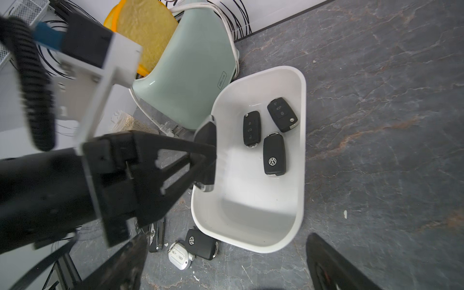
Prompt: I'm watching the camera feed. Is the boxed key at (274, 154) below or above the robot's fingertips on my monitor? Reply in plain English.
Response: The boxed key at (274, 154) appears above the robot's fingertips in the image.

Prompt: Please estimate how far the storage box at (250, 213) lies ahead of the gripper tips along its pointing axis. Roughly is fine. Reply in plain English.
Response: The fingertips would draw even with the storage box at (250, 213) after a forward move of 12 cm.

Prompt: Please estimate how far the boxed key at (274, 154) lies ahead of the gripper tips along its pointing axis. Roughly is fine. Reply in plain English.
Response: The fingertips would draw even with the boxed key at (274, 154) after a forward move of 16 cm.

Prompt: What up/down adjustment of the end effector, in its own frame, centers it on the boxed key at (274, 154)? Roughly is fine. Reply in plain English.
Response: For the arm to point straight at the boxed key at (274, 154), its up/down shift in the gripper's frame is 4 cm down.

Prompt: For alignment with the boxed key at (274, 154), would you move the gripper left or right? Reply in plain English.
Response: The lateral correction needed for the boxed key at (274, 154) is to the right.

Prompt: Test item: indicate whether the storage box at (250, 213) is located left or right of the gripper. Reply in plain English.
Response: The storage box at (250, 213) lies to the gripper's right.

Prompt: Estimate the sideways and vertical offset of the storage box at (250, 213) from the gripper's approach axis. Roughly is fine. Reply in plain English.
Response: The sideways and vertical offset from the gripper's axis to the storage box at (250, 213) is 4 cm to the right and 12 cm down.

